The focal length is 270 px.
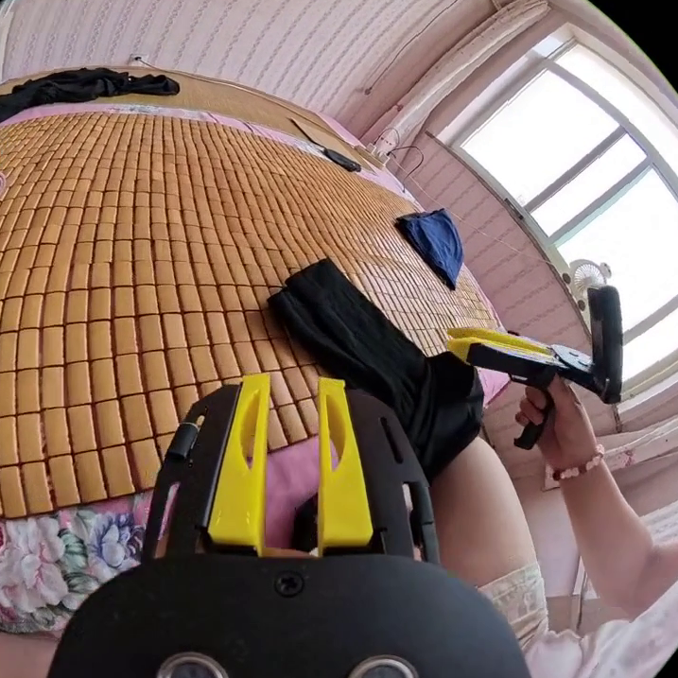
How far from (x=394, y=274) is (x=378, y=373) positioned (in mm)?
349

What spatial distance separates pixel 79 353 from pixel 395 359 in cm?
40.9

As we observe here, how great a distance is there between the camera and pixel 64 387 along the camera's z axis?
14.9cm

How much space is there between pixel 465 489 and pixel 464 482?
0.013 meters

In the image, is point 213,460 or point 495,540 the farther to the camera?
point 495,540

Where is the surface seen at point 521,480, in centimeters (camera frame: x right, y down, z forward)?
(130.6, 90.7, 145.2)

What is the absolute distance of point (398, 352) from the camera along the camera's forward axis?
1.391 feet

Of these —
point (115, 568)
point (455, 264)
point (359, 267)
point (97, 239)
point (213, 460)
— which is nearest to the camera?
point (213, 460)

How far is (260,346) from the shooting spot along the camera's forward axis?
0.993 feet

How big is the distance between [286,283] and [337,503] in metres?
0.344

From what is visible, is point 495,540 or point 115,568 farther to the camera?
point 495,540

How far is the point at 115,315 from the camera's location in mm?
209

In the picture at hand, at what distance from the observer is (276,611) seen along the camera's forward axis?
0.108ft

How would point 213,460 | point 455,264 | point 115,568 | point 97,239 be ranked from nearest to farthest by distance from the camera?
point 213,460
point 115,568
point 97,239
point 455,264

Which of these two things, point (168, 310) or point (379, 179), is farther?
point (379, 179)

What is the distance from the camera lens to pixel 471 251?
66.92 inches

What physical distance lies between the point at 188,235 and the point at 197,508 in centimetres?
38.1

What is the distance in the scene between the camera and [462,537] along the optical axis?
29.4cm

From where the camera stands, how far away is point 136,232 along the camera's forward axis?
0.278m

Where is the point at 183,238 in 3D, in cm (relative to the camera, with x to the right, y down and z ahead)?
(-21.0, -14.7, 32.1)

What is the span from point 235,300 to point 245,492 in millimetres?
288

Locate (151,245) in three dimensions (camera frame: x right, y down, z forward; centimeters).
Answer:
(-23.6, -13.1, 28.3)

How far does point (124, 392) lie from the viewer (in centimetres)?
18.4
